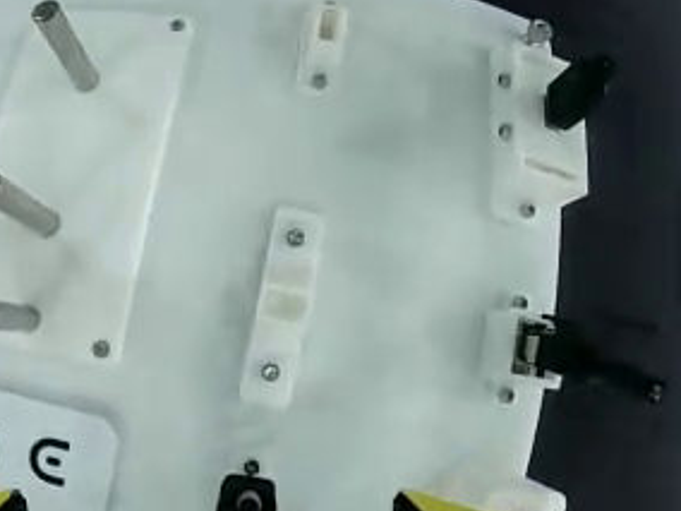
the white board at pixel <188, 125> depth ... 15.5cm
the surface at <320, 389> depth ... 14.9cm
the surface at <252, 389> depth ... 14.3cm
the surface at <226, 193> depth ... 15.4cm
